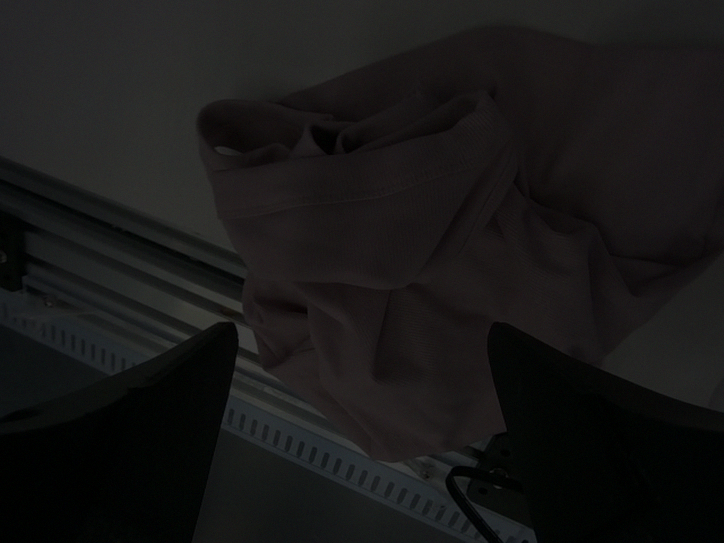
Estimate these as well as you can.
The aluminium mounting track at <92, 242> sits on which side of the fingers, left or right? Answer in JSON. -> {"answer": "left"}
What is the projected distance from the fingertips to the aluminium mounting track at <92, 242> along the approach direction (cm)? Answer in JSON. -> {"answer_cm": 17.0}
